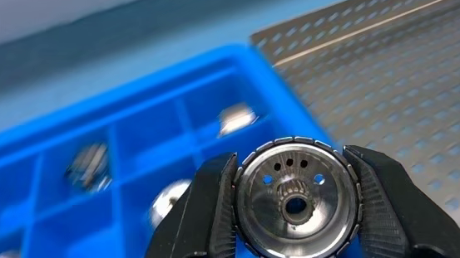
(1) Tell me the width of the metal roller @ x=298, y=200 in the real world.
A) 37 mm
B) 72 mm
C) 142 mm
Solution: A)
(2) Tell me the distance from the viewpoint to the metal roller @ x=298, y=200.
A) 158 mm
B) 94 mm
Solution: B)
